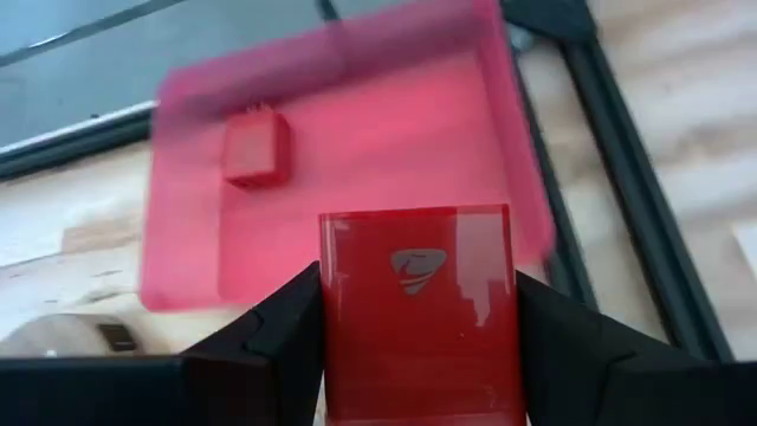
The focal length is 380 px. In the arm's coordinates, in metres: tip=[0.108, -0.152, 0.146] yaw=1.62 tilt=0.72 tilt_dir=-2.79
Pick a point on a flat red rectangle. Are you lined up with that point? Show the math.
Flat red rectangle: pixel (416, 304)
Where the gripper would land, going straight down: (415, 280)
Error right in the image ≈ 0.004 m
Error up in the image ≈ -0.009 m
Image right, in the arm's axes = (cos(yaw), sin(yaw)) = (cos(1.62), sin(1.62)) = (-0.049, 0.999)
Image up, in the arm's axes = (-sin(yaw), cos(yaw)) = (-0.999, -0.049)
Move = error right × image right + error up × image up = 0.004 × (-0.049, 0.999) + (-0.009) × (-0.999, -0.049) = (0.009, 0.004) m
Goal = tip + move = (0.108, -0.152) + (0.009, 0.004) = (0.117, -0.148) m
Distance to move = √(0.009² + 0.004²) = 0.010 m
Lined up (within 0.02 m)? 0.010 < 0.02, so yes
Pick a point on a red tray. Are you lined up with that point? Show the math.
Red tray: pixel (354, 107)
Where the gripper would land, going straight down: (415, 280)
Error right in the image ≈ -0.075 m
Error up in the image ≈ 0.174 m
Image right, in the arm's axes = (cos(yaw), sin(yaw)) = (cos(1.62), sin(1.62)) = (-0.049, 0.999)
Image up, in the arm's axes = (-sin(yaw), cos(yaw)) = (-0.999, -0.049)
Move = error right × image right + error up × image up = -0.075 × (-0.049, 0.999) + 0.174 × (-0.999, -0.049) = (-0.170, -0.083) m
Goal = tip + move = (0.108, -0.152) + (-0.170, -0.083) = (-0.062, -0.235) m
Distance to move = √((-0.170)² + (-0.083)²) = 0.189 m
Lined up (within 0.02 m)? 0.189 ≥ 0.02, so no
